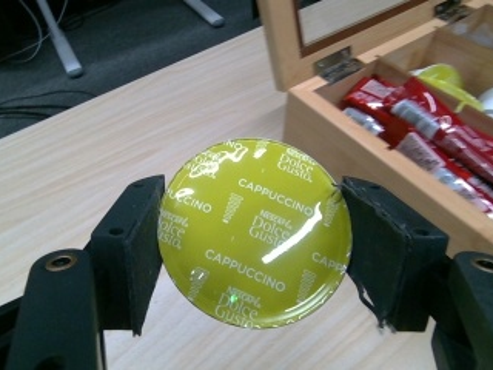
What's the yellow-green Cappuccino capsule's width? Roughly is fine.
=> 47 mm
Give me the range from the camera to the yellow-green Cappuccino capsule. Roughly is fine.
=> 77 mm
